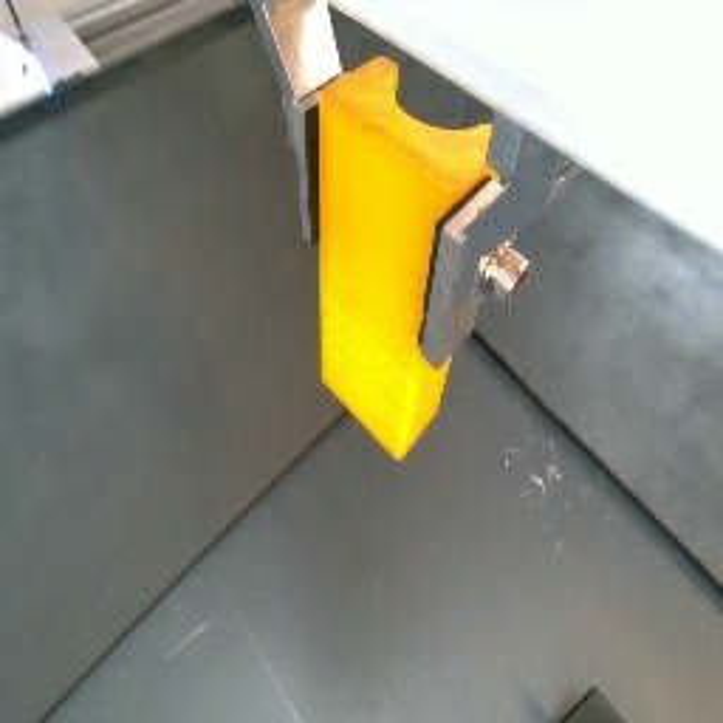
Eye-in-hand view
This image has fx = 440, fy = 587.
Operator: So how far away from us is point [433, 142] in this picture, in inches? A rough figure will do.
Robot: 5 in
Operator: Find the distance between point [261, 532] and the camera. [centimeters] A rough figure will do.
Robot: 31 cm
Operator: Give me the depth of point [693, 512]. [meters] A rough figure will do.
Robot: 0.31 m
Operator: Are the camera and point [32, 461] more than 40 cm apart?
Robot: No
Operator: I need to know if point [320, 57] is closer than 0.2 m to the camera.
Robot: Yes
